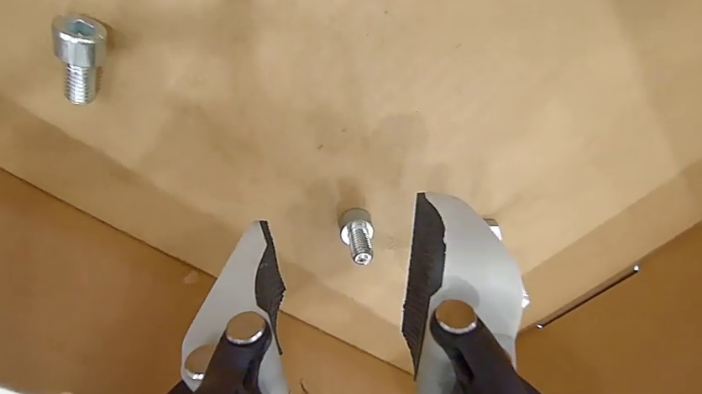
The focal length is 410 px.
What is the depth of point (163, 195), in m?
0.135
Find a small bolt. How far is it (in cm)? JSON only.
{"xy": [357, 237], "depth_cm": 14.6}
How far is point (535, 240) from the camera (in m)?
0.175
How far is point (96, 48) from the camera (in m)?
0.099
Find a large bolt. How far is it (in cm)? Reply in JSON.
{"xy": [80, 54], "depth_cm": 9.7}
